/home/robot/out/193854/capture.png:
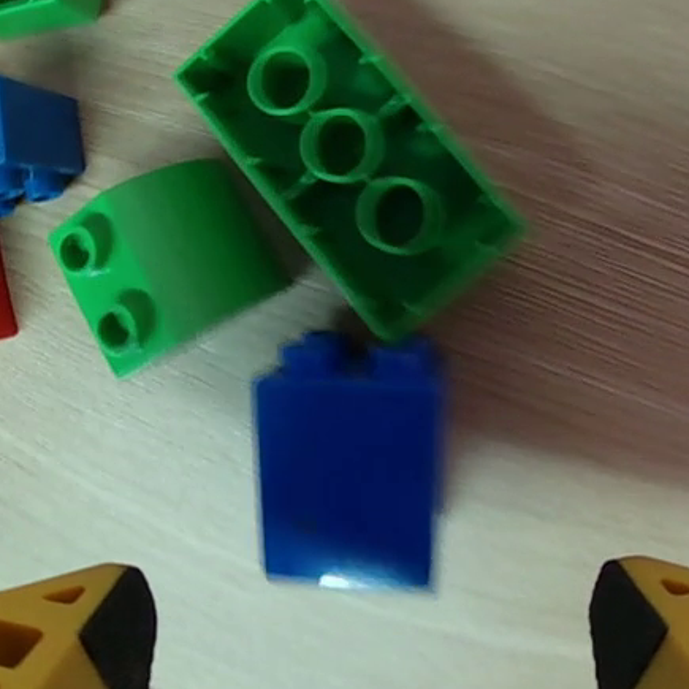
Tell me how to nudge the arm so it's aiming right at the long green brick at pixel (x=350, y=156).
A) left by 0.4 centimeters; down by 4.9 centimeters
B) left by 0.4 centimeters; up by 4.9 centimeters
B) left by 0.4 centimeters; up by 4.9 centimeters
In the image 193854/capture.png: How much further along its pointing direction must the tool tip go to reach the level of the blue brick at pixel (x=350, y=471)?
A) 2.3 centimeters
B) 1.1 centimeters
A) 2.3 centimeters
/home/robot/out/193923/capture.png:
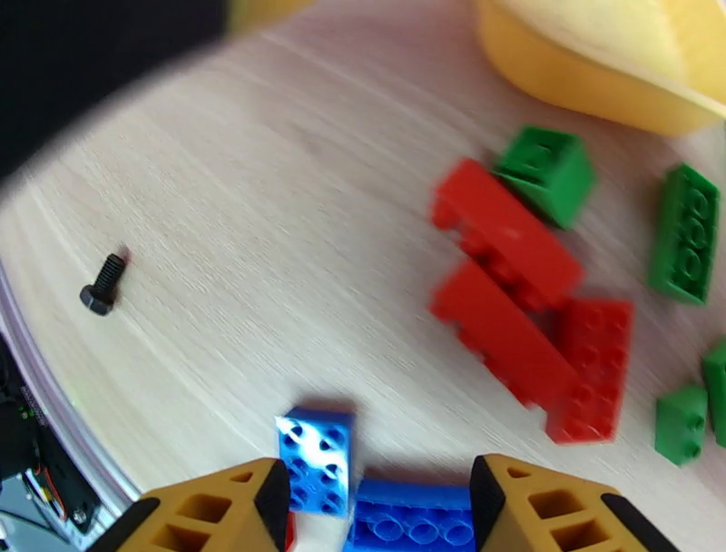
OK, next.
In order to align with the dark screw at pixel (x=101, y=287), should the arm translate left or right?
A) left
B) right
A) left
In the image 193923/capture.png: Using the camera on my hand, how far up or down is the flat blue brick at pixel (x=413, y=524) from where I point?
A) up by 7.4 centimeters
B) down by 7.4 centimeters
B) down by 7.4 centimeters
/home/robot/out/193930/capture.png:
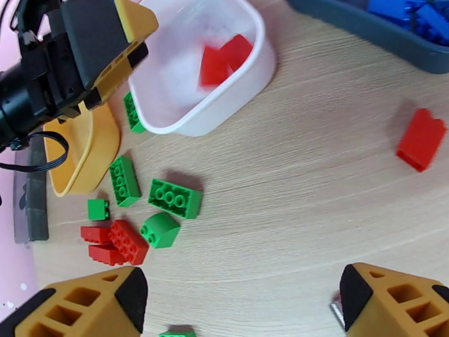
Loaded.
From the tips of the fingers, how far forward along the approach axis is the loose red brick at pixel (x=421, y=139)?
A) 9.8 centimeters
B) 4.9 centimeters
A) 9.8 centimeters
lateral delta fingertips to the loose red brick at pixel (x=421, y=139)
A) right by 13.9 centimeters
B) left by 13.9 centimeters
A) right by 13.9 centimeters
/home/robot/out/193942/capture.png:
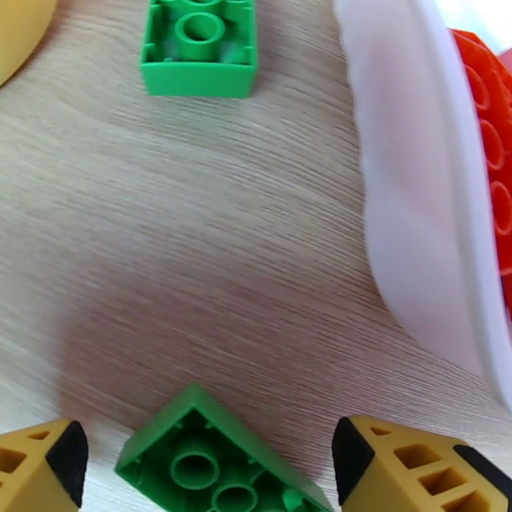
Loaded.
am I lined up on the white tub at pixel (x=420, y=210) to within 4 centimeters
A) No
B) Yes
A) No
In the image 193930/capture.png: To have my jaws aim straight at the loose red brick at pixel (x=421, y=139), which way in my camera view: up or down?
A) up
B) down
A) up
